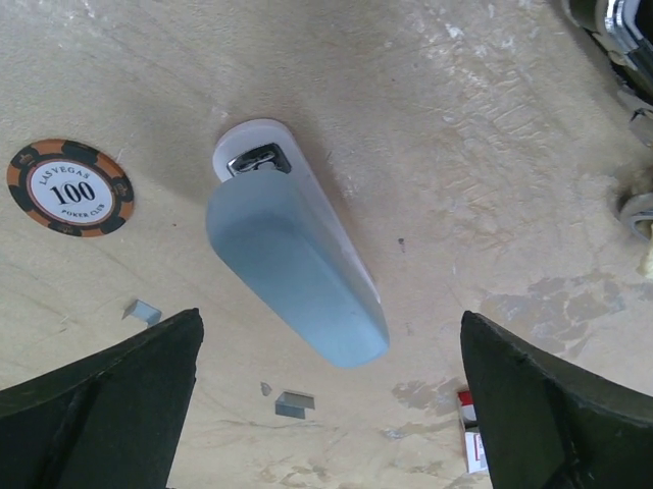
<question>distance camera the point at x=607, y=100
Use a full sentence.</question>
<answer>In camera coordinates, the point at x=607, y=100 has a depth of 0.157 m.</answer>
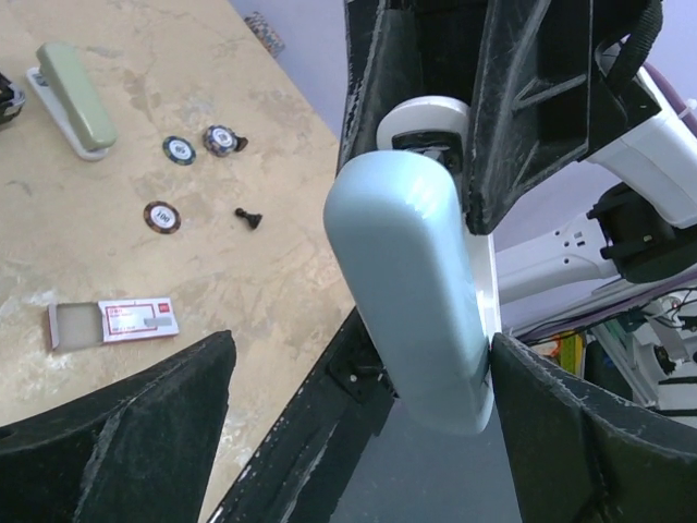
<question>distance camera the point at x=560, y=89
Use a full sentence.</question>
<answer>In camera coordinates, the point at x=560, y=89 has a depth of 0.141 m.</answer>
